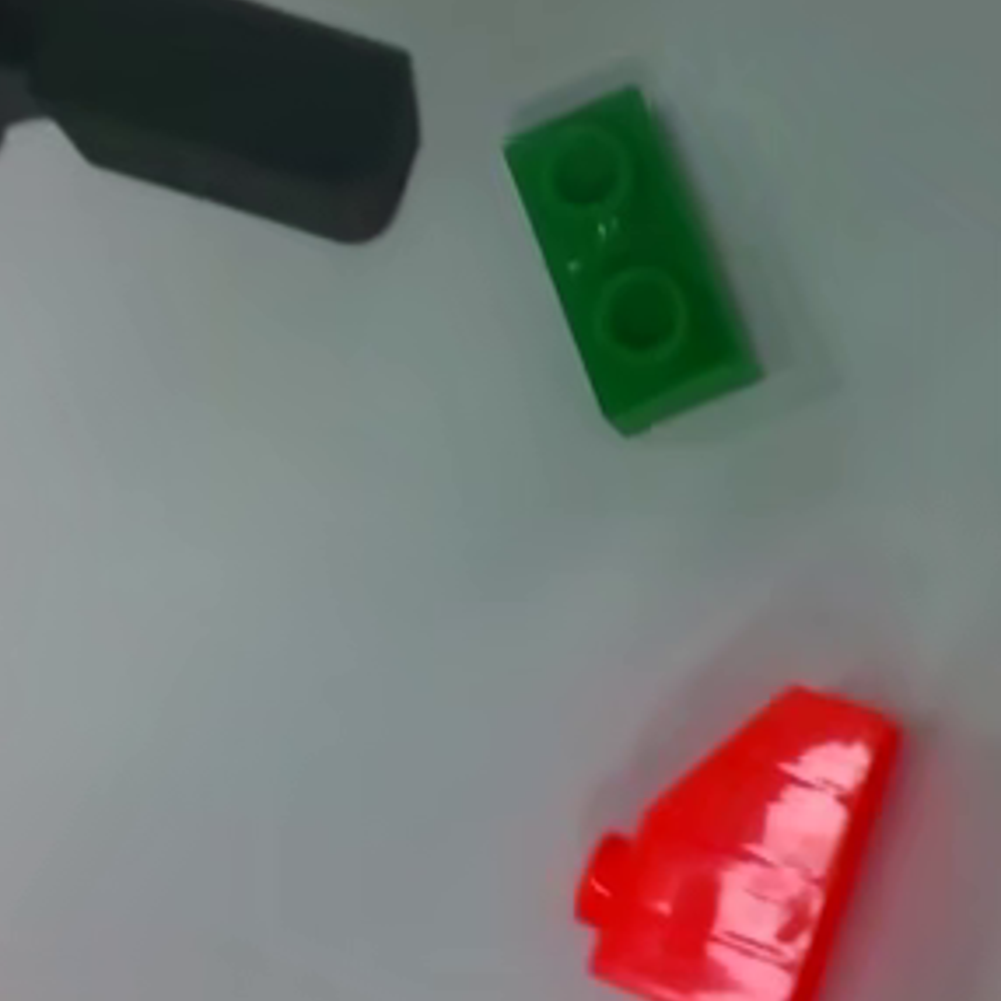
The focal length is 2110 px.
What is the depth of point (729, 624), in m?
0.211
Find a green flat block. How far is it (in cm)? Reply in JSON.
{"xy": [628, 257], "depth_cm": 21.0}
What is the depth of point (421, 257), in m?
0.224
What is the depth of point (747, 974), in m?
0.192
